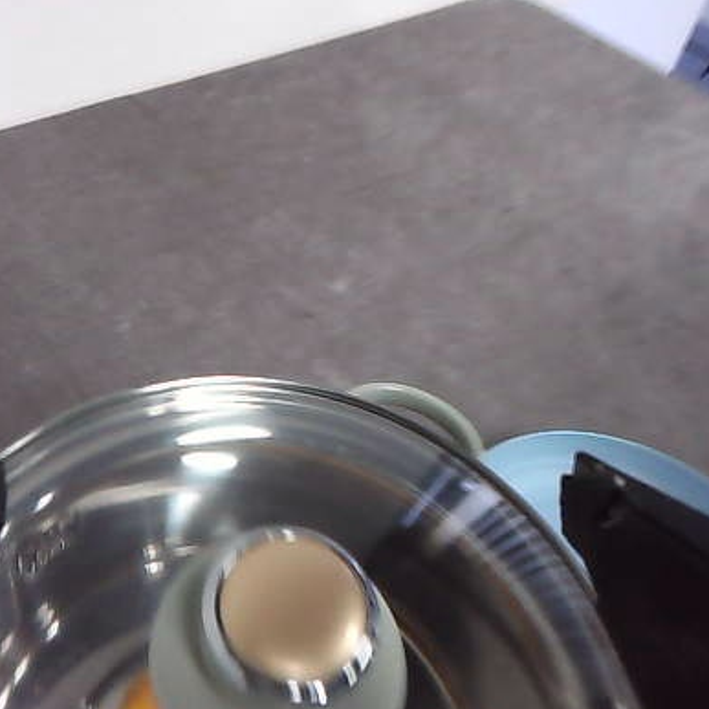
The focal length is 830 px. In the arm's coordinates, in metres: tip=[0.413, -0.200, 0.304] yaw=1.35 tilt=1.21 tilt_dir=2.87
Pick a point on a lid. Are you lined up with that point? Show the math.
Lid: at (130, 488)
Going straight down, the gripper lands: below the image
Gap right in the image ~ -0.041 m
Gap up in the image ~ 0.112 m
Image right, in the arm's axes = (cos(yaw), sin(yaw)) = (cos(1.35), sin(1.35)) = (0.219, 0.976)
Image up, in the arm's axes = (-sin(yaw), cos(yaw)) = (-0.976, 0.219)
Move = gap right * image right + gap up * image up = -0.041 * (0.219, 0.976) + 0.112 * (-0.976, 0.219) = (-0.118, -0.015) m
Target = tip + move = (0.413, -0.200) + (-0.118, -0.015) = (0.295, -0.215) m
Length of the move = sqrt((-0.118)**2 + (-0.015)**2) = 0.119 m
Lined up (within 0.02 m)? 0.119 >= 0.02, so no
